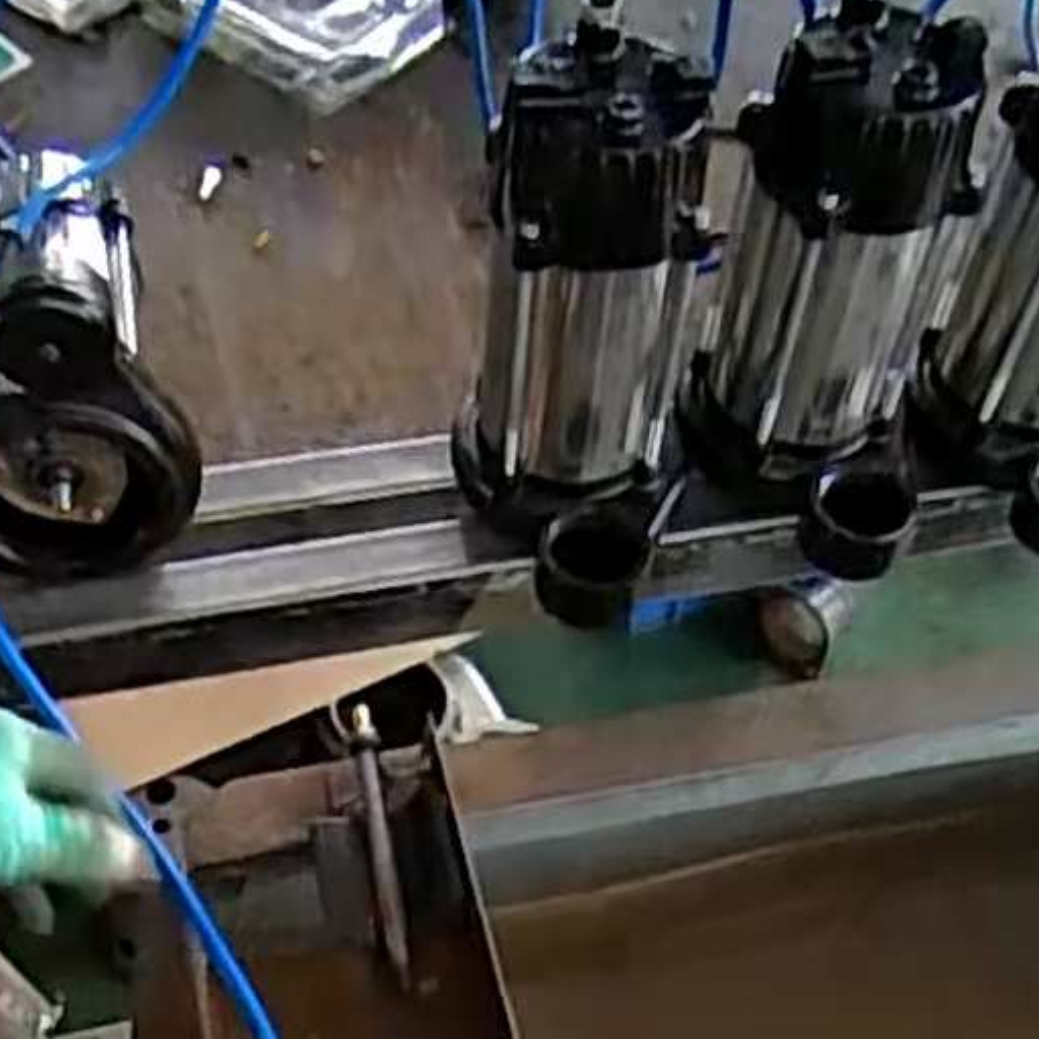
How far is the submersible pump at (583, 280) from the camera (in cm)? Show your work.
Opposite edges: (615, 21), (540, 601)
Actual size ≈ 27.5 cm
Apparent size = √((615 − 540)² + (601 − 21)²) = 585 px
Focal length ≈ 1530 px
Depth = focal length × actual size ÷ apparent size = 1530 × 27.5 ÷ 585 = 71.9 cm
